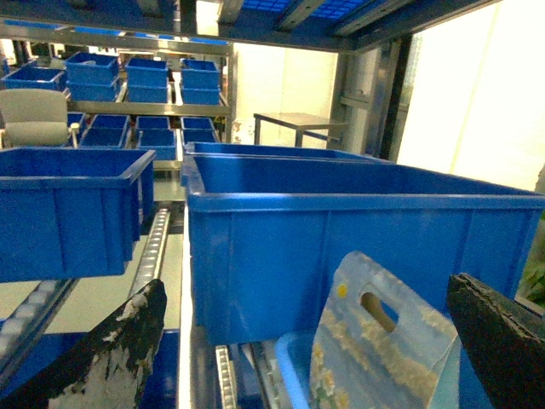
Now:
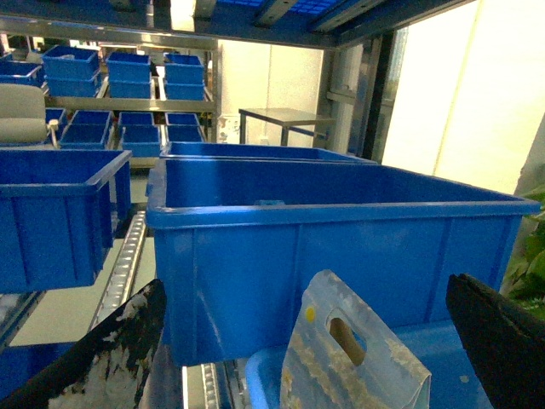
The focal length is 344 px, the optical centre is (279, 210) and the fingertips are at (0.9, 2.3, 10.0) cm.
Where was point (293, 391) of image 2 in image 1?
[324, 364]
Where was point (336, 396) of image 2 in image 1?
[369, 363]
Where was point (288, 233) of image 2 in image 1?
[317, 220]
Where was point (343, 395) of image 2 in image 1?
[376, 361]
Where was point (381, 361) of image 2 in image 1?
[413, 325]
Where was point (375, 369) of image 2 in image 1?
[407, 333]
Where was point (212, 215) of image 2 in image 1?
[249, 200]
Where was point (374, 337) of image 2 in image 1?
[406, 306]
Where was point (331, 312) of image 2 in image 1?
[363, 287]
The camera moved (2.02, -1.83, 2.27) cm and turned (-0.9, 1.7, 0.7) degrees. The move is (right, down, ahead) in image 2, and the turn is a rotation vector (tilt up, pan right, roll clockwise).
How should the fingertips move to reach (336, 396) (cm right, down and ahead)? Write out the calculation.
Match in image 1: (369, 363)
Lens distortion: small
Without the rotation = (369, 363) rotated by (0.9, -1.7, -0.7) degrees = (359, 354)
Parallax in y = 354 - 396 = -42 px
Pixels from centre = 354 - 210 = 144 px
Depth = (focal length × move down - pixels from centre × move ahead) / parallax = (344 × (-1.83) - 144 × 2.27) / (-42) = (-629.52 - 326.88) / (-42) = -956.4 / (-42) = 22.8 cm
Right of the camera ≈ 3.8 cm
Down from the camera ≈ 12.5 cm
From the fingertips = (right, down, depth) - fingertips = (3.8, 12.5, 22.8) - (0.9, 2.3, 10.0) = (2.9, 10.2, 12.8) cm
Is that point where the fingertips would close? no
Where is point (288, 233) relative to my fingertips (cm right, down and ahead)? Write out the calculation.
Match in image 1: (317, 220)
Lens distortion: small
Without the rotation = (317, 220) rotated by (0.9, -1.7, -0.7) degrees = (307, 214)
Parallax in x = 307 - 288 = 19 px
Pixels from centre = 307 - 279 = 28 px
Depth = (focal length × move right - pixels from centre × move ahead) / parallax = (344 × 2.02 - 28 × 2.27) / 19 = (694.88 - 63.56) / 19 = 631.32 / 19 = 33.2 cm
Right of the camera = (x - centre x) × depth / focal length = (288 - 279) × 33.2 / 344 = 0.9 cm
Down from the camera = (y - centre y) × depth / focal length = (233 - 210) × 33.2 / 344 = 2.2 cm
From the fingertips = (right, down, depth) - fingertips = (0.9, 2.2, 33.2) - (0.9, 2.3, 10.0) = (0.0, -0.1, 23.2) cm
Is that point where the fingertips would close? no
